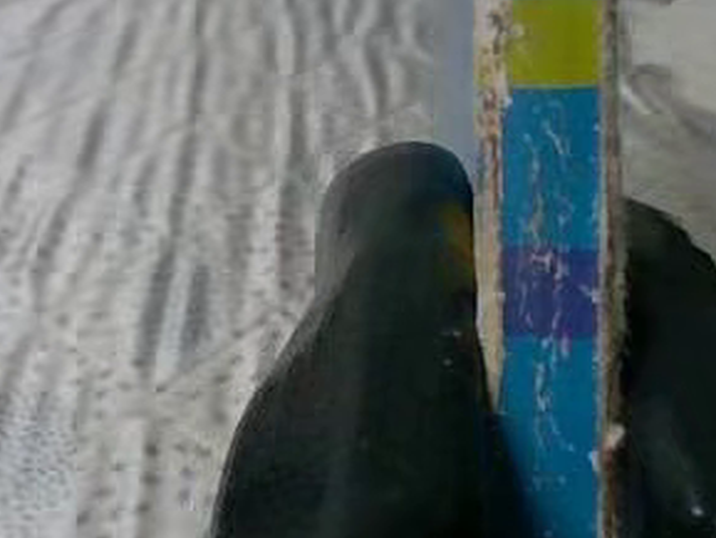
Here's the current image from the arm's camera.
**Question:** How much more distant than the spot at pixel column 519, row 65 is the spot at pixel column 115, row 435? Reply in plain English.
**Answer:** In this image, the spot at pixel column 115, row 435 is behind the spot at pixel column 519, row 65 by roughly 0.48 metres.

**Question:** Between the spot at pixel column 320, row 122 and the spot at pixel column 499, row 211, what's closest to the camera? Reply in plain English.
**Answer:** Measured from the camera, the closer of the spot at pixel column 320, row 122 and the spot at pixel column 499, row 211 is the spot at pixel column 499, row 211.

**Question:** distance from camera to the spot at pixel column 516, row 199? Reply in plain English.
**Answer:** The estimated depth of the spot at pixel column 516, row 199 from the camera is 0.06 metres.

**Question:** Not the pixel distance, the real one: how far is the spot at pixel column 516, row 199 from the book at column 551, row 33? Reply in plain English.
**Answer:** A string stretched from the spot at pixel column 516, row 199 to the book at column 551, row 33 would measure 0.01 metres.

**Question:** Quick check: how far is the spot at pixel column 63, row 241 from the spot at pixel column 499, row 211? Reply in plain English.
**Answer:** The 3D distance between the spot at pixel column 63, row 241 and the spot at pixel column 499, row 211 comes to 0.64 metres.

